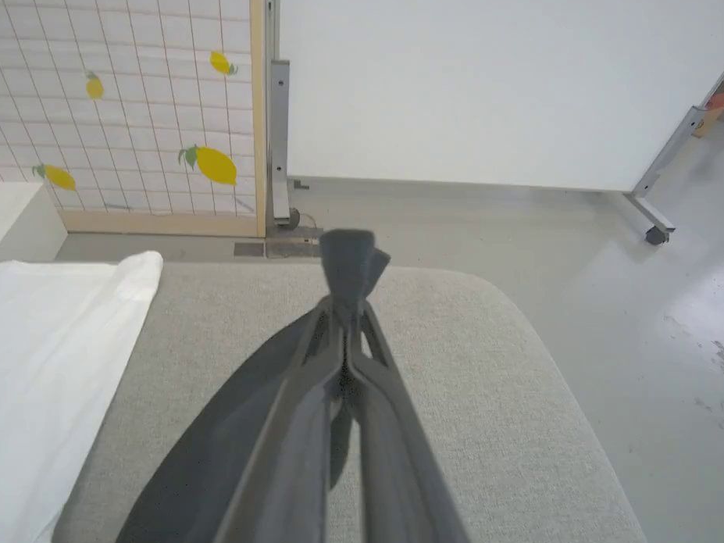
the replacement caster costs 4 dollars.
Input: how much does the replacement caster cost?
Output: the replacement caster costs 4 dollars.
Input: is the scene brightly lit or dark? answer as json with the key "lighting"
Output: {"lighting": "brightly lit"}
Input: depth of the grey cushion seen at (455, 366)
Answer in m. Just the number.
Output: 0.369
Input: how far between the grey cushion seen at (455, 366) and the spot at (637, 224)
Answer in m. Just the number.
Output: 1.255
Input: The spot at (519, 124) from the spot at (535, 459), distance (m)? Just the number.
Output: 0.963
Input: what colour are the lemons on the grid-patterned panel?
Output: the lemons are yellow.
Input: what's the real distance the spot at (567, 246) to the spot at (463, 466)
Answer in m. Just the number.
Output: 1.032
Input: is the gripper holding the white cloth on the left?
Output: no, the gripper isn't holding the white cloth.
